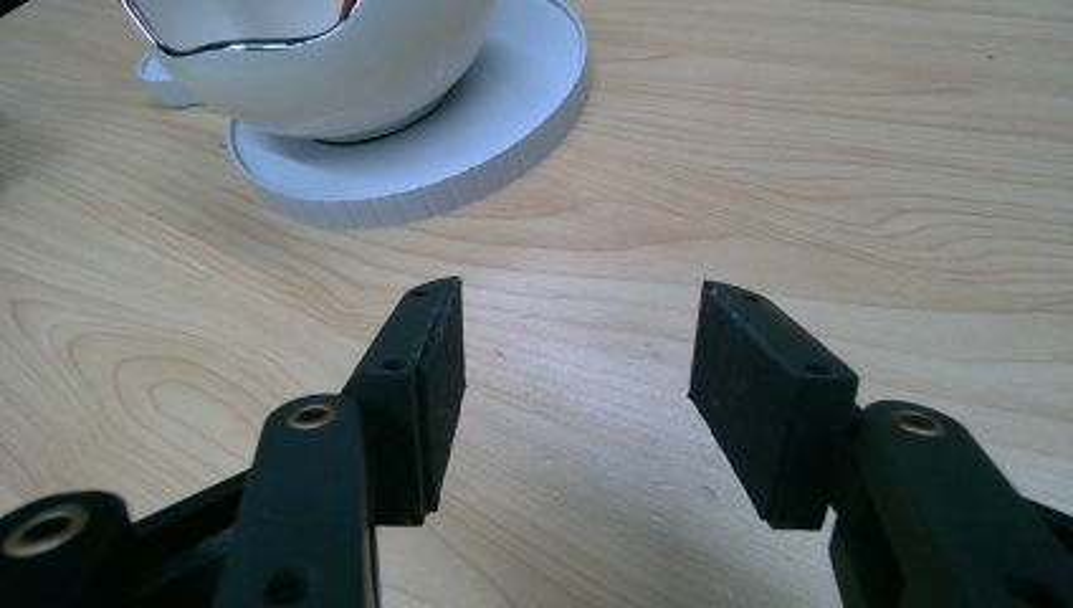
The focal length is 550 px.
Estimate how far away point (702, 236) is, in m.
0.186
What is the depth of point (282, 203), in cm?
22.2
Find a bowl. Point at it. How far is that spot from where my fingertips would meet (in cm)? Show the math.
Where the fingertips would meet: pixel (579, 335), depth ≈ 11.2 cm
Bowl: pixel (317, 64), depth ≈ 17.1 cm
Ahead = object depth − fingertip depth = 17.1 − 11.2 = 5.9 cm
Right of the fingertips ≈ -7.7 cm
Down from the fingertips ≈ -8.1 cm
Distance = √(ahead² + right² + down²) = √(5.9² + (-7.7)² + (-8.1)²) = 12.6 cm
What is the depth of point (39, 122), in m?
0.315
